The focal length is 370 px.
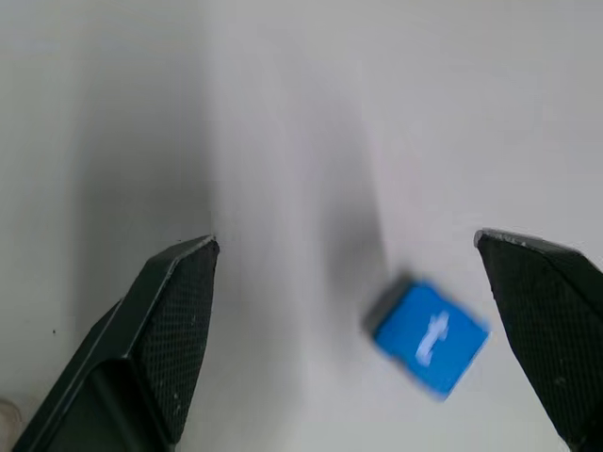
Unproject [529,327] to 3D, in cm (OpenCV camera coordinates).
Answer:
(5.0, 2.2, 7.8)

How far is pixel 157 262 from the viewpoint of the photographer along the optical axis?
7.4cm

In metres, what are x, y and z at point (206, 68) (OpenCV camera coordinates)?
(-0.044, -0.077, 0.181)

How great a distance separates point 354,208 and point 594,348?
0.117 m

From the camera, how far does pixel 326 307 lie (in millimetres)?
159

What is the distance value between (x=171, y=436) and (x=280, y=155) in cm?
13.1

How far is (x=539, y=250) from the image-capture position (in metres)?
0.076

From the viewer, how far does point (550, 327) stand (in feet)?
0.236

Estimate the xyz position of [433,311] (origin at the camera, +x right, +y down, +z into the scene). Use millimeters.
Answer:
(53, 33, 142)

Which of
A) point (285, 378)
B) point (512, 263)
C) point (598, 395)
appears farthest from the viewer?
point (285, 378)

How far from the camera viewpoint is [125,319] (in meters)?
0.061

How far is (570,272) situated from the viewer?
6.9 cm

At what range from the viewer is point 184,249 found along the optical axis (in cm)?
8.5

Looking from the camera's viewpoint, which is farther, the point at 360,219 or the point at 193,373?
the point at 360,219

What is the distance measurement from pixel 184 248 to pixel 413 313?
96mm

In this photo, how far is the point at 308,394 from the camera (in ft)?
0.479

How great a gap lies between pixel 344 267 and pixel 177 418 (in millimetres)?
107

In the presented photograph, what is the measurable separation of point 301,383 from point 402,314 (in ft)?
0.160

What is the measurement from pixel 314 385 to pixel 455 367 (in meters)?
0.054

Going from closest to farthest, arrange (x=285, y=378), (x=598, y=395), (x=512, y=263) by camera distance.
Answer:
(x=598, y=395) → (x=512, y=263) → (x=285, y=378)

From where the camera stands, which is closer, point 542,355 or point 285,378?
point 542,355

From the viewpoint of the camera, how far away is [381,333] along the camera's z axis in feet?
0.472

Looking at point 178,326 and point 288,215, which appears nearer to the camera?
point 178,326
